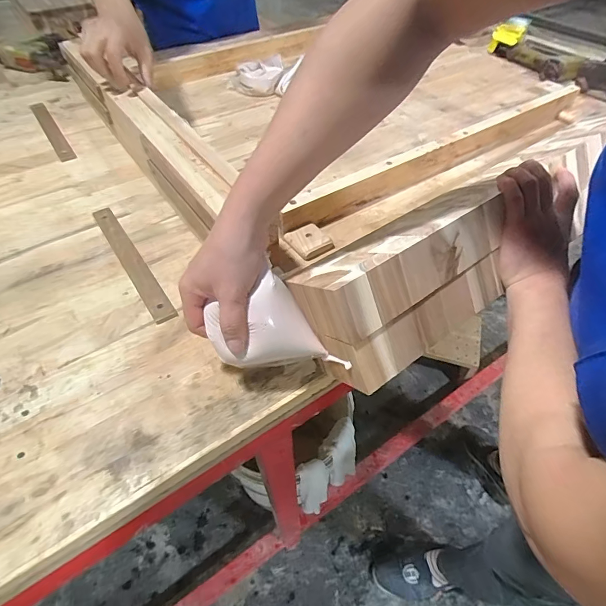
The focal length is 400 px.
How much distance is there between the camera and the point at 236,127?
0.776 m

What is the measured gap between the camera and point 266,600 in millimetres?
952

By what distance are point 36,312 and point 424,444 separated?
1.078 meters

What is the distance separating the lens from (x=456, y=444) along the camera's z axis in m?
1.192

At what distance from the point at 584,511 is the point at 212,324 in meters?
0.284

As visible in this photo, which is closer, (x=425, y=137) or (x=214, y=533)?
(x=425, y=137)

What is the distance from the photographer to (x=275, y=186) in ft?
1.046

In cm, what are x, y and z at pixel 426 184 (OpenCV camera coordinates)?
(20.1, -19.3, 65.0)

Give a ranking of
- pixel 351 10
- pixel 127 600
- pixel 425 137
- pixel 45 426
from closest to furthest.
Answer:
pixel 351 10 < pixel 45 426 < pixel 425 137 < pixel 127 600

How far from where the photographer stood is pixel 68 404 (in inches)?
15.58

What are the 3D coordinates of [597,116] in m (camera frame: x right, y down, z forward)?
(0.428, -0.270, 0.579)

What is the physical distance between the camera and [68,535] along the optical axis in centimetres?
32.2

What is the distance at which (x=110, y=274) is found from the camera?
20.13 inches

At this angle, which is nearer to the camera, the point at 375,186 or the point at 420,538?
the point at 375,186

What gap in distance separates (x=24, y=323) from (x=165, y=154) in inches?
10.38

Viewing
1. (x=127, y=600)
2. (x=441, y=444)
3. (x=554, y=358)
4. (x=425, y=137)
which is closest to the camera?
(x=554, y=358)

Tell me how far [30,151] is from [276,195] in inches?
23.88

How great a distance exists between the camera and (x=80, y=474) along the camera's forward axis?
0.352 m

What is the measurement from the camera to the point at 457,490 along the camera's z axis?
43.80 inches

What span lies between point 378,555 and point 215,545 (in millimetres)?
415

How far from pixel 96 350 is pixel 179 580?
32.84 inches

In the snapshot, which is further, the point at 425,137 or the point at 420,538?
the point at 420,538

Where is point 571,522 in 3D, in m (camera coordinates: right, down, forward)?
(0.131, 0.107, 0.194)
